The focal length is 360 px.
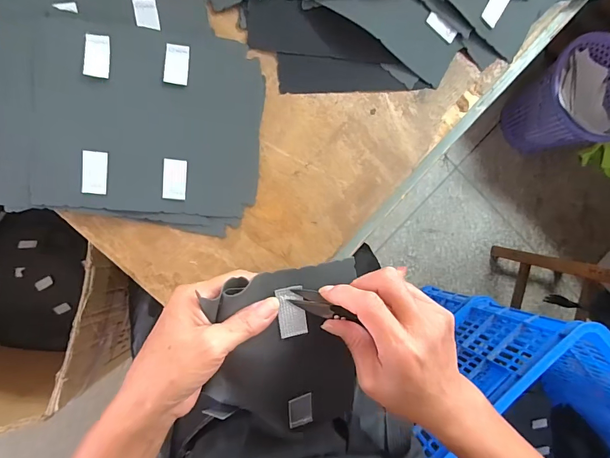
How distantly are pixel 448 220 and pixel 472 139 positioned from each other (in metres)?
0.294

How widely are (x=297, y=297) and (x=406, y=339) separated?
8.0 cm

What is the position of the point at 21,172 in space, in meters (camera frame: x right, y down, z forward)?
(-0.250, -0.049, 0.336)

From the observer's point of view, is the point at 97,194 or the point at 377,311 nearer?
the point at 377,311

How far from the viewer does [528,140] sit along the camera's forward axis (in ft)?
3.912

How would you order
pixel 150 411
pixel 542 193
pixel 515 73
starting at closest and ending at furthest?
pixel 150 411, pixel 515 73, pixel 542 193

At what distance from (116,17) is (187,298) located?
0.913ft

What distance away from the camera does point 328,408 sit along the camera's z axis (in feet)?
1.108

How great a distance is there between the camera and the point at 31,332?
890mm

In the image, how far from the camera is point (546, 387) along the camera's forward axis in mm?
877

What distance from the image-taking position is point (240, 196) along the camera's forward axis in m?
0.366

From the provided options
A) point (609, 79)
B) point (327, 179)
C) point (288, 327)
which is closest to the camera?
point (288, 327)

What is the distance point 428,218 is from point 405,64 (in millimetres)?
901

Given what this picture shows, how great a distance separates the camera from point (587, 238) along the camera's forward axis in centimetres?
125.3

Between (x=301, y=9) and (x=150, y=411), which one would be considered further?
(x=301, y=9)

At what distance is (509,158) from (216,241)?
4.087 feet

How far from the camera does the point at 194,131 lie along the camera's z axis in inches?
13.91

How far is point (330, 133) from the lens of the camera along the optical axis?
381mm

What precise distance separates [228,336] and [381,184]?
232mm

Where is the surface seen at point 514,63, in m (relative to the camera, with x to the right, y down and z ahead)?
(0.240, -0.187, 0.421)

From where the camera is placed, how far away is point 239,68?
0.370 meters

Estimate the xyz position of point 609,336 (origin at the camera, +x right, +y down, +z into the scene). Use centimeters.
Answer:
(48.8, 17.3, 55.8)

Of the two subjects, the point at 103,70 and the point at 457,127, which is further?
the point at 457,127
